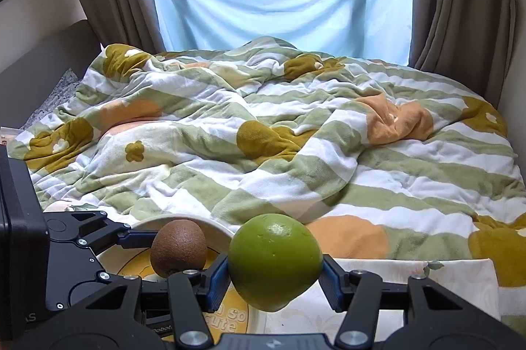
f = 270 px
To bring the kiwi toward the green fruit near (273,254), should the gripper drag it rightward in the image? yes
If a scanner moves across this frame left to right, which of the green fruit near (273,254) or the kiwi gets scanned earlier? the kiwi
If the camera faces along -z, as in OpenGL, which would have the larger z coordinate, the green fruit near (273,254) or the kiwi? the green fruit
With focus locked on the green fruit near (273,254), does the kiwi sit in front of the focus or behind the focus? behind the focus
